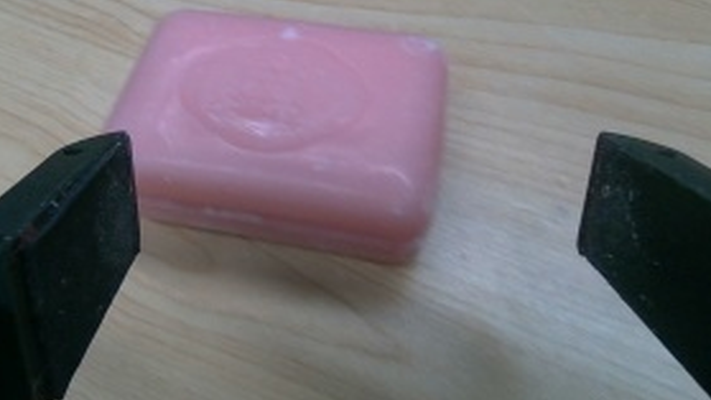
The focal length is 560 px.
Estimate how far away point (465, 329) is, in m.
0.13
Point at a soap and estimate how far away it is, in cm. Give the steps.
Position in the image: (284, 133)
Edges: (118, 97), (439, 157)
Size in the image = sqrt((439 - 118)^2 + (157 - 97)^2) = 327 px
True size: about 8.1 cm
Distance from the camera = focal length * true size / size in the image = 560 * 8.1 / 327 = 13.9 cm
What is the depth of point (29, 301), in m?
0.06
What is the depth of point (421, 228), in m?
0.12
